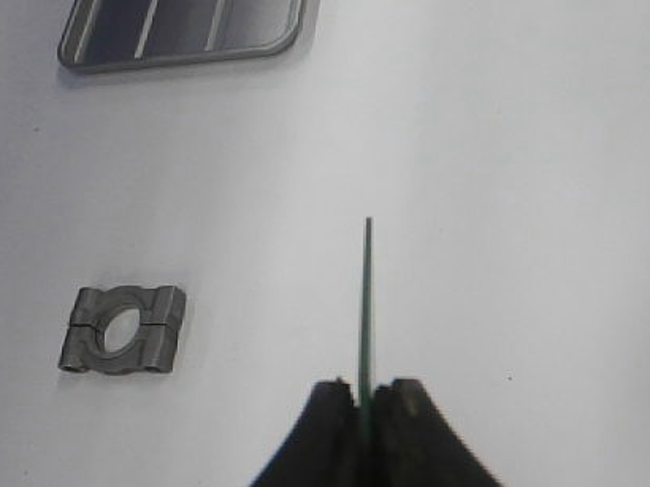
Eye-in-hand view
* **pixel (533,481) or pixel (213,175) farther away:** pixel (213,175)
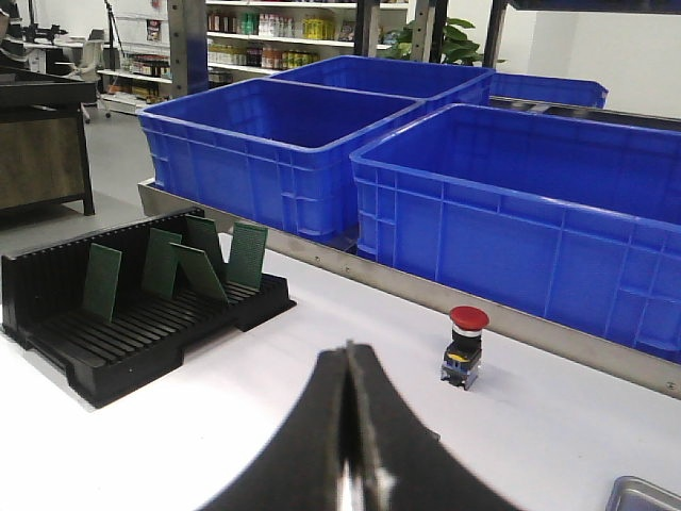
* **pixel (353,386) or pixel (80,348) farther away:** pixel (80,348)
